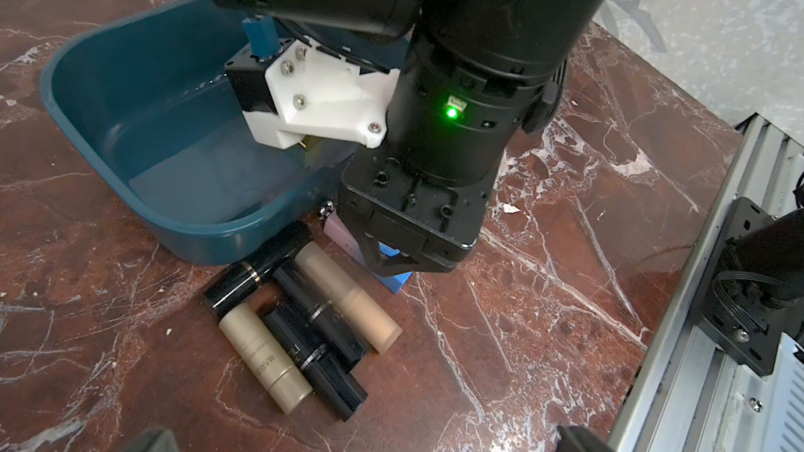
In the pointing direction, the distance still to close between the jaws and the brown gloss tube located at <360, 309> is fourteen centimetres.
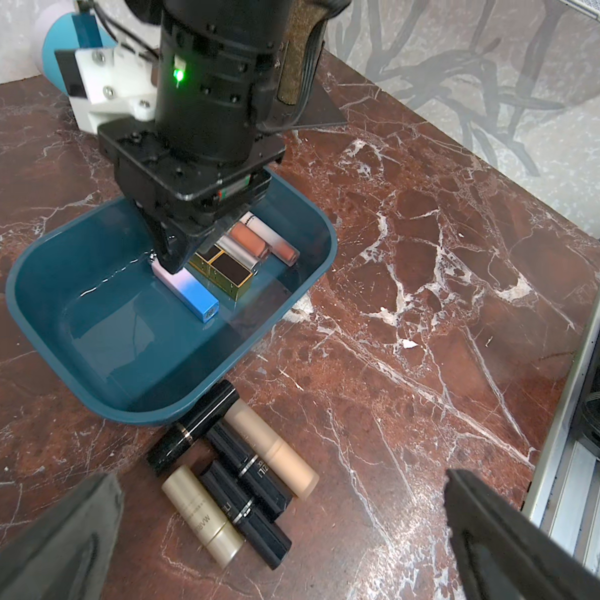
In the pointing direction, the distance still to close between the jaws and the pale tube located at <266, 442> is twelve centimetres.
